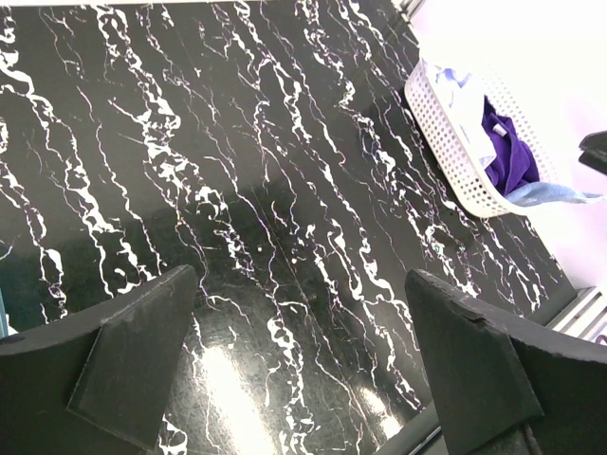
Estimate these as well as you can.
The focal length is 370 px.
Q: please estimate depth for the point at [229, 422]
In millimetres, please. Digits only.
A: 400
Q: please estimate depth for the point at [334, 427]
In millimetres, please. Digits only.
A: 442
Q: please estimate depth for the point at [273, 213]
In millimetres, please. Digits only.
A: 510
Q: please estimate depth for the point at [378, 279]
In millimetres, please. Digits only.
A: 541
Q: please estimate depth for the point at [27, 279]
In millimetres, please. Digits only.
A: 373
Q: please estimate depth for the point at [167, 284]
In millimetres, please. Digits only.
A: 120
